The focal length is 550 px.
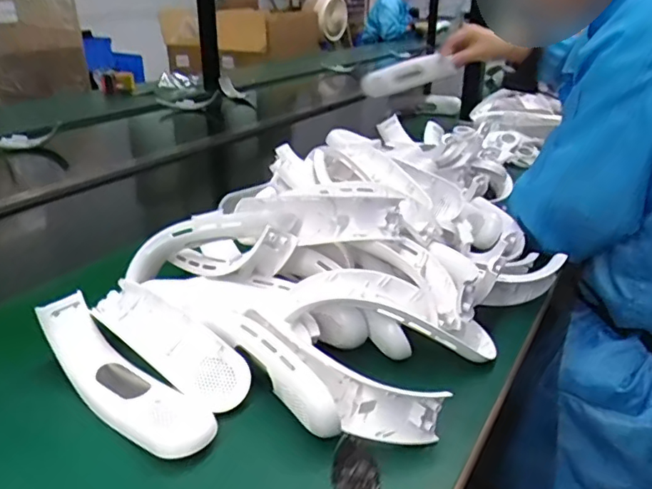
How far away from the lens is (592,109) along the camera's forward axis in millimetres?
588

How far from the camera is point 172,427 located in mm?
410

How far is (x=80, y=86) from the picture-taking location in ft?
6.848

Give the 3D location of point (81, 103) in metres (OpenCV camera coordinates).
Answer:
(-0.897, -0.517, 2.003)

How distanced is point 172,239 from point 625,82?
493 mm

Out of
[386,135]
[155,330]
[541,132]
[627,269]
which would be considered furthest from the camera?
[541,132]

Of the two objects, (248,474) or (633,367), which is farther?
(633,367)

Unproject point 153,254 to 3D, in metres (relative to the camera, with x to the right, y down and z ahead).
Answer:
(-0.182, 0.010, 0.575)

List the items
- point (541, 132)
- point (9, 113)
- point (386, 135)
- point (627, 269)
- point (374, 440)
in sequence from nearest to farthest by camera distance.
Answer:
1. point (374, 440)
2. point (627, 269)
3. point (386, 135)
4. point (541, 132)
5. point (9, 113)

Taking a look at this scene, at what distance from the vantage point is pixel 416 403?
1.360ft

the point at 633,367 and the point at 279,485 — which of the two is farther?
the point at 633,367

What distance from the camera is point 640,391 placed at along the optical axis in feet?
2.253

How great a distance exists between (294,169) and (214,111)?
122.0 centimetres

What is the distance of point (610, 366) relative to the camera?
709 millimetres

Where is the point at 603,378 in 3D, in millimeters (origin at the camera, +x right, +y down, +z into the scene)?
(359, 173, 708)

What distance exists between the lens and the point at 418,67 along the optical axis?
99.3 cm

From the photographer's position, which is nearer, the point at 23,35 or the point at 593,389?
the point at 593,389

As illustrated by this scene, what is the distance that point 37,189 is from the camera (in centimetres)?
186.8

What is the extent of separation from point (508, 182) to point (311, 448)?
1.912 feet

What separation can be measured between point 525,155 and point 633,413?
1.864ft

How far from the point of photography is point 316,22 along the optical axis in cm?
277.2

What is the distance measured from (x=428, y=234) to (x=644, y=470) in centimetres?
47.0

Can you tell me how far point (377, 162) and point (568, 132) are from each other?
21.9cm
